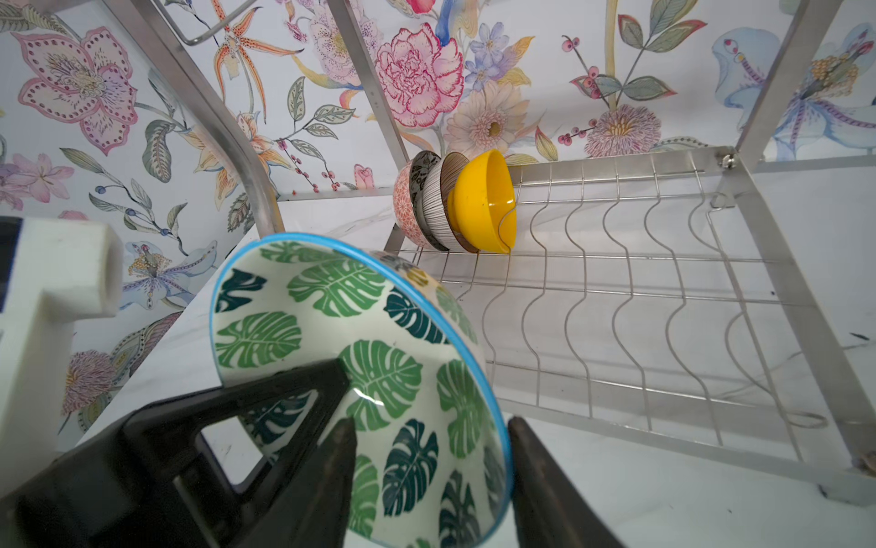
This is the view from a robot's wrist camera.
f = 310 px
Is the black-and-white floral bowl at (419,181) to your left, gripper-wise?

Yep.

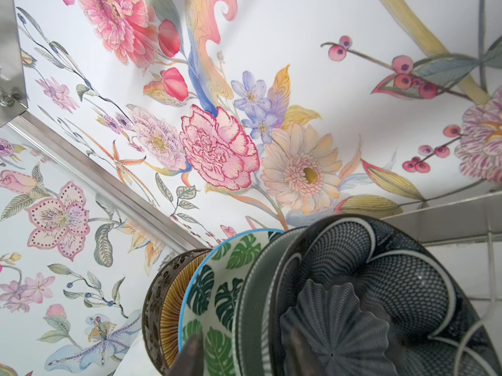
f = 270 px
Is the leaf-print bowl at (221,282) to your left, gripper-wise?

Yep.

